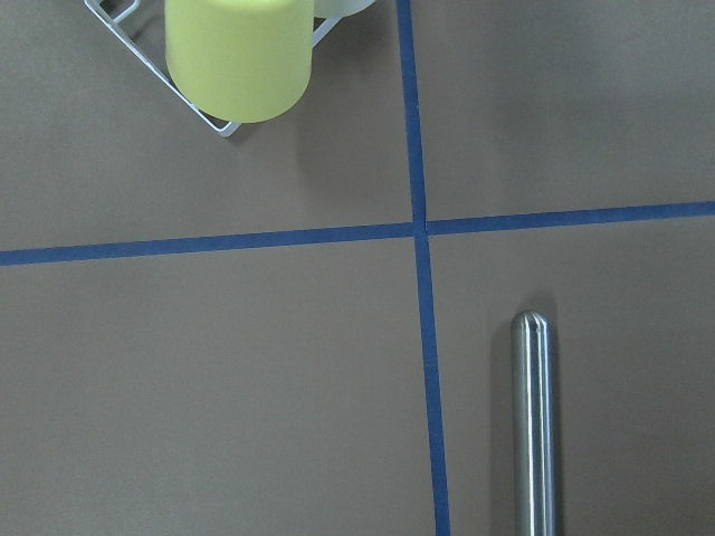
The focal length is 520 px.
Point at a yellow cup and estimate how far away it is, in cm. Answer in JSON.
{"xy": [239, 55], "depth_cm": 22.3}
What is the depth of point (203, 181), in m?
0.355
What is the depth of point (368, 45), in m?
0.357
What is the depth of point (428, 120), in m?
0.356
